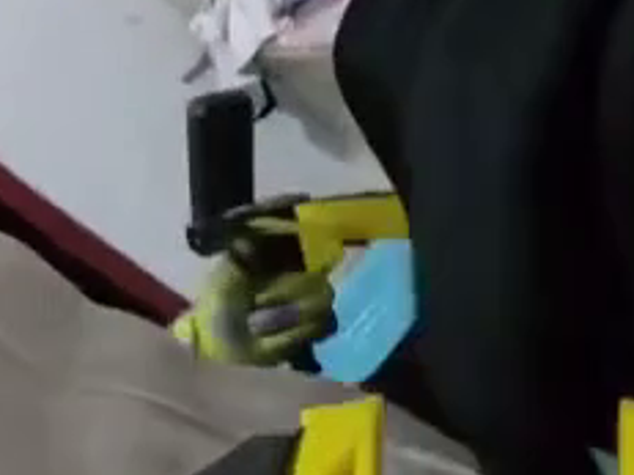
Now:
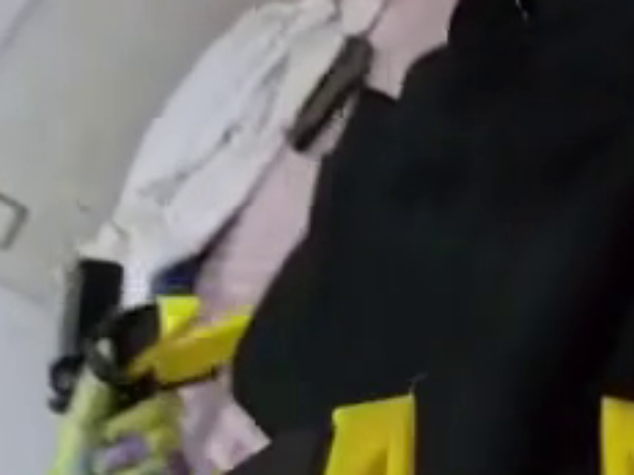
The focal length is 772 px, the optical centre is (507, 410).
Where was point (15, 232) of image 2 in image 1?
out of view
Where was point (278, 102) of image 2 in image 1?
out of view
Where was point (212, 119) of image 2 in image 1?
out of view
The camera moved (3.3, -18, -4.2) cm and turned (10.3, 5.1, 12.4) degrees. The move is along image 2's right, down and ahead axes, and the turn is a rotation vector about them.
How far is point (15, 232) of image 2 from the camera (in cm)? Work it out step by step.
Match in image 1: out of view, so can't triangulate
Depth by eye: about 127.4 cm
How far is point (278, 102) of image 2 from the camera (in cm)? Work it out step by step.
Match in image 1: out of view, so can't triangulate
Depth by eye: about 100.0 cm
